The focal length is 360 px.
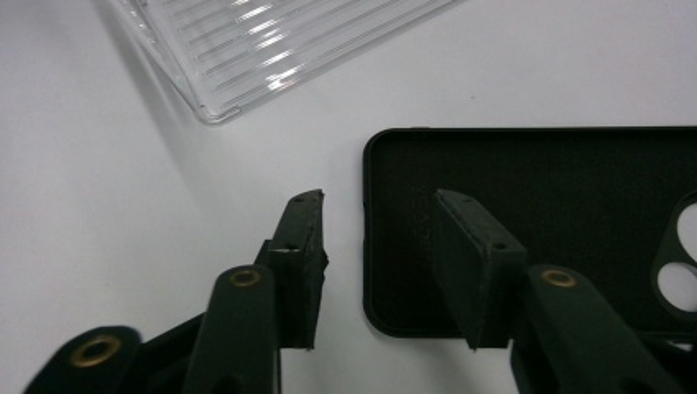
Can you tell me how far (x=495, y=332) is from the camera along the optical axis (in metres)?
0.072

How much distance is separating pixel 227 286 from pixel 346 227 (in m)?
0.077

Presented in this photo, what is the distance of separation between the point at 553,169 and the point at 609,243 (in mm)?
34

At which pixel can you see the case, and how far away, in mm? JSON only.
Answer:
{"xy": [566, 184], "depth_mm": 142}

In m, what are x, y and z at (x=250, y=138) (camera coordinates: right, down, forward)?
(-0.041, -0.025, 0.152)

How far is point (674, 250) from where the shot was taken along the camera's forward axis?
0.434 ft

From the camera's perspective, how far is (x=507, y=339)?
72 millimetres

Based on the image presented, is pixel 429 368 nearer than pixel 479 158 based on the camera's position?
Yes

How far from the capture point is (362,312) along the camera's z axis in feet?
0.420

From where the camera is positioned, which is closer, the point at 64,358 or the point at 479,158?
the point at 64,358

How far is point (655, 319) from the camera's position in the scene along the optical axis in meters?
0.125

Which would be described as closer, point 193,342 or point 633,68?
point 193,342

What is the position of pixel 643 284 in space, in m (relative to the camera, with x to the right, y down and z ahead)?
(0.107, 0.032, 0.129)

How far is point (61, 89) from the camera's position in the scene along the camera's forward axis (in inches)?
6.43

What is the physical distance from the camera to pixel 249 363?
0.048 m

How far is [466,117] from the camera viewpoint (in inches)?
6.06

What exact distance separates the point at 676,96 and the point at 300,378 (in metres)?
0.195

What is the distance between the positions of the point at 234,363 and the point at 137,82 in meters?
0.160
